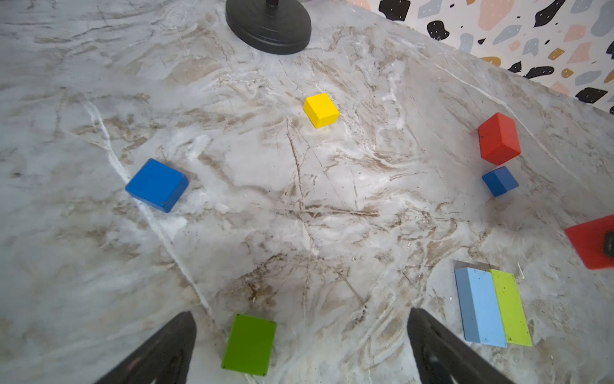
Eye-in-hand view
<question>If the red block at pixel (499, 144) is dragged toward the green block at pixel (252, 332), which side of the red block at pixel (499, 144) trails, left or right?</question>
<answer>right</answer>
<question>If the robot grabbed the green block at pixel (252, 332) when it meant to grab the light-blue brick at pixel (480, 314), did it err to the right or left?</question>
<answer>left</answer>
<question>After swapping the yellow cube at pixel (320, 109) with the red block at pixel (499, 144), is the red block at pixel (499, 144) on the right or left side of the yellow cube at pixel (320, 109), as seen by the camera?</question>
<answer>left</answer>
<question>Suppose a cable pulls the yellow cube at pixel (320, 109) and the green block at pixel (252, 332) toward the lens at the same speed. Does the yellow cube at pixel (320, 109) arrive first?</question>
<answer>no</answer>
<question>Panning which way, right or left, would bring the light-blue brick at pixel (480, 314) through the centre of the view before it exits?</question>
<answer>right</answer>
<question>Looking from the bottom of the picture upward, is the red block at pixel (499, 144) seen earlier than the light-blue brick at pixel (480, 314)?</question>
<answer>no</answer>
